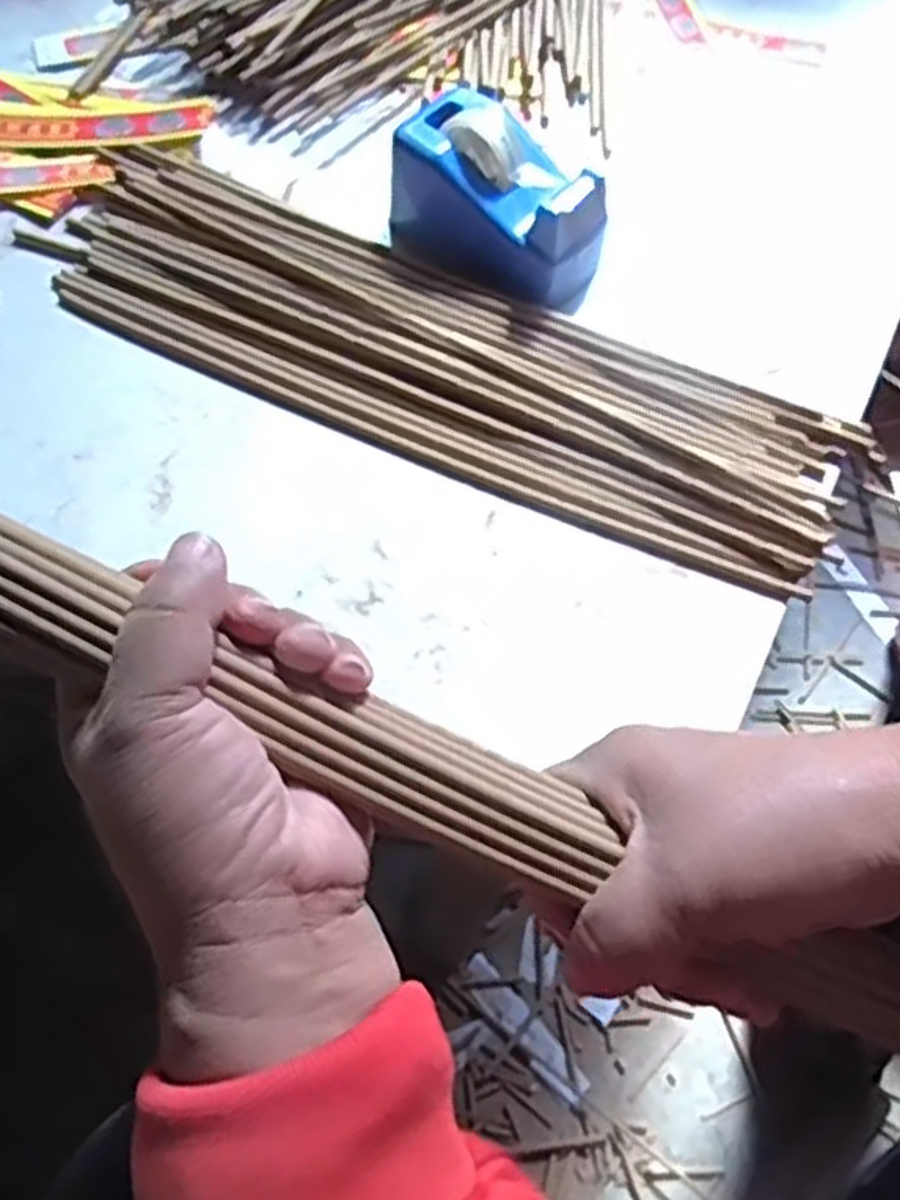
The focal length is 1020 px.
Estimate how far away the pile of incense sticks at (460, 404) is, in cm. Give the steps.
Edges: (78, 227), (832, 529)
Physical size ~ 36.5 cm
Apparent size = sqrt((832 - 78)**2 + (529 - 227)**2) = 812 px
Distance from the camera = focal length * physical size / apparent size = 1020 * 36.5 / 812 = 45.8 cm
